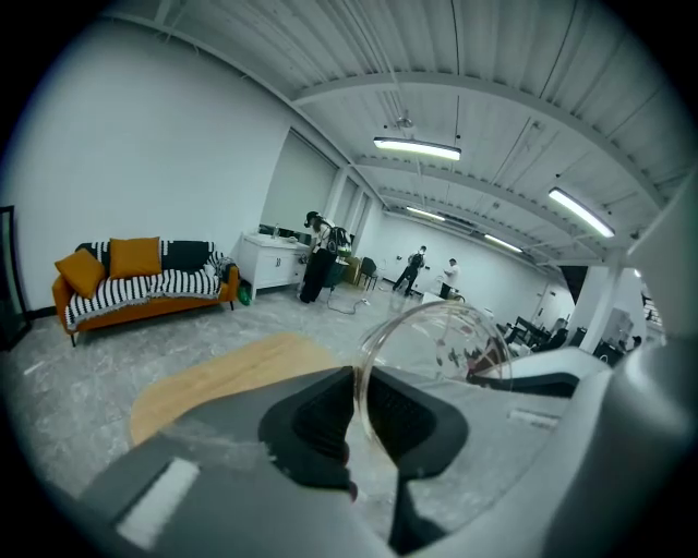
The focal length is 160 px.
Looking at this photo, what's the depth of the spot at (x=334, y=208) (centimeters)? It's about 338.0 centimeters away.
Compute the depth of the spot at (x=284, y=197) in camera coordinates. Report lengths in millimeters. About 2367 millimeters.
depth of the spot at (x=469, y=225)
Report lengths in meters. It's about 3.914 meters away.
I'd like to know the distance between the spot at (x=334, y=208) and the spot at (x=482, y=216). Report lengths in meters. I'd say 3.624 meters.
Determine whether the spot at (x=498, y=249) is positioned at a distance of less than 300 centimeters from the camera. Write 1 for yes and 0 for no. 0
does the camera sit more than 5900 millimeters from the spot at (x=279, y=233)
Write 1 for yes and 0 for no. 0
